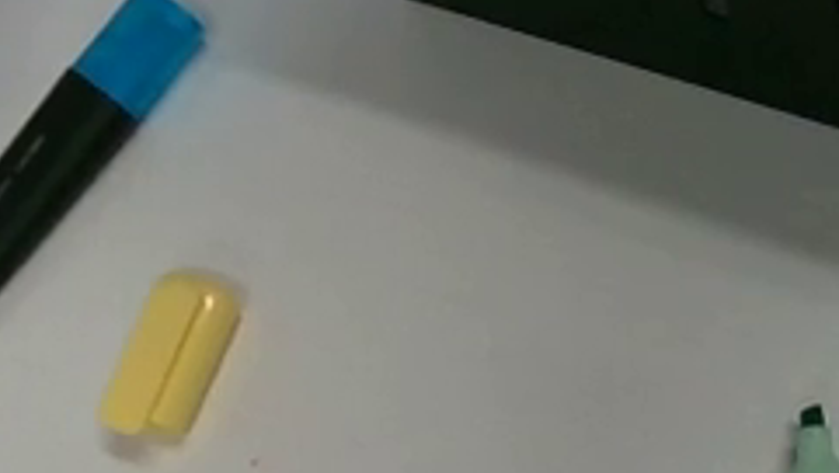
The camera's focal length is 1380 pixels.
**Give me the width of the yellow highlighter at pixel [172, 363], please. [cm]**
Something like 2.4 cm.

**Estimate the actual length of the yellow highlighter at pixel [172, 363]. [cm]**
Best guess, 4.5 cm.

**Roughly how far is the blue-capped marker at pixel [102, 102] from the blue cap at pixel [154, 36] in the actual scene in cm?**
2.3 cm or so.

